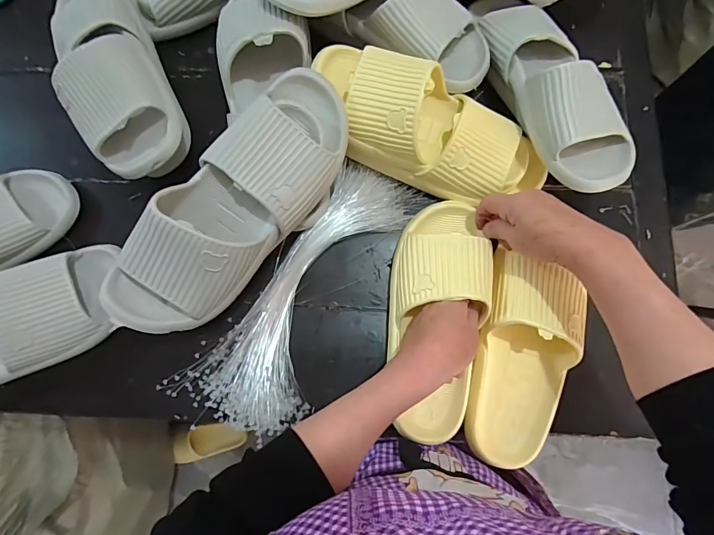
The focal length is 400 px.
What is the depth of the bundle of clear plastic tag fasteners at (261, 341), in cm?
45.6
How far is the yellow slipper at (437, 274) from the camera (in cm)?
43.0
